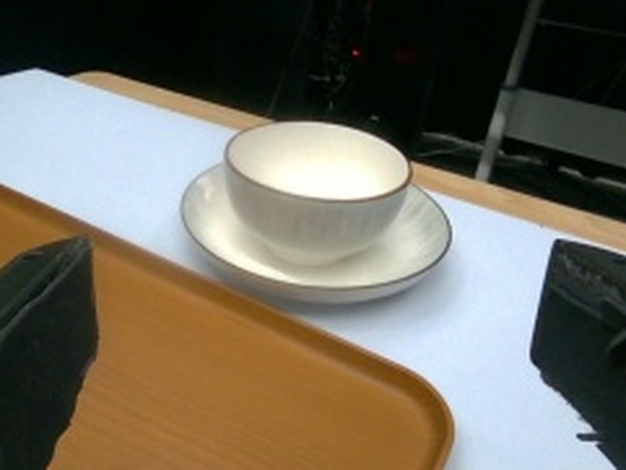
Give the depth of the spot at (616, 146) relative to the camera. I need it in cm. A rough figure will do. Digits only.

168

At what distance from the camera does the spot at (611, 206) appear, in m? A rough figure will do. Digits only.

1.99

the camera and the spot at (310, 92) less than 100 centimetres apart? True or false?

false

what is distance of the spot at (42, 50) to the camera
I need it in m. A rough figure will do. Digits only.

1.13

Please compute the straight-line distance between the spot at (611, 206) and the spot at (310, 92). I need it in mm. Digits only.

1090

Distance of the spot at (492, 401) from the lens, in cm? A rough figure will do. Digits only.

30

